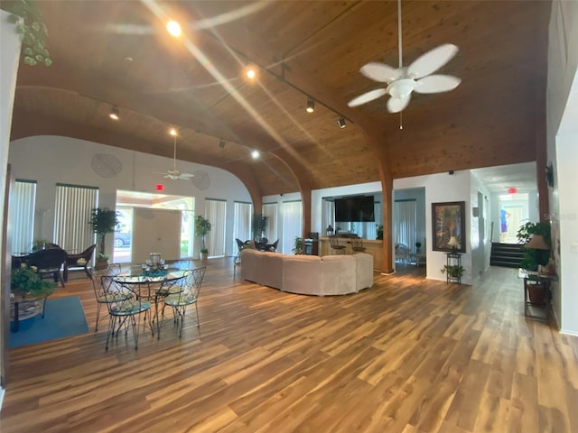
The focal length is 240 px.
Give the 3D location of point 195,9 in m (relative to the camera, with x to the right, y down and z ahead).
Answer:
(-1.13, -2.51, 2.93)

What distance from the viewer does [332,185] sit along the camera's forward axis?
29.8 feet

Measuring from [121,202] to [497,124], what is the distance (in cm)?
1160

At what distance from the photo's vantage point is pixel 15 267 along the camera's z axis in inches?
191

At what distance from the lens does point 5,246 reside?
210cm

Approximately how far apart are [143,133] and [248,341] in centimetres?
753

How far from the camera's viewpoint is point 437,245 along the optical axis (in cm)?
658

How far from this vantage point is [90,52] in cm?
369

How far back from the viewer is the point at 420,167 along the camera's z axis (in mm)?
6809

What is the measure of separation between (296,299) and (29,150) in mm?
8306

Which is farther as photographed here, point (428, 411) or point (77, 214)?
point (77, 214)

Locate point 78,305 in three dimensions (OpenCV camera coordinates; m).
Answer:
(-3.72, 1.57, 4.26)

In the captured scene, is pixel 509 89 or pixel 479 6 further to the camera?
pixel 509 89

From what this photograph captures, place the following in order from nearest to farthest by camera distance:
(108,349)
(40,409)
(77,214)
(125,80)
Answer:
(40,409) < (108,349) < (125,80) < (77,214)

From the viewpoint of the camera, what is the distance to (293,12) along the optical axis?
3102 mm

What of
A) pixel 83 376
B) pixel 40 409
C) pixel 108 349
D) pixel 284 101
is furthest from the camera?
pixel 284 101

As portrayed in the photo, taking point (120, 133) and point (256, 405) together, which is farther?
point (120, 133)

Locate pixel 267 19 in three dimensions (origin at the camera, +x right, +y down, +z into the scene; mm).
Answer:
(-283, -2633, 3225)

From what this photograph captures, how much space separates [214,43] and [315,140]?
4.44 m

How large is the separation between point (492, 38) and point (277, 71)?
127 inches

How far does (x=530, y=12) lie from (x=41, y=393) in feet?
22.4

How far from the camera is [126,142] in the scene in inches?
318

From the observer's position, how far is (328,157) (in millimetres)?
8047
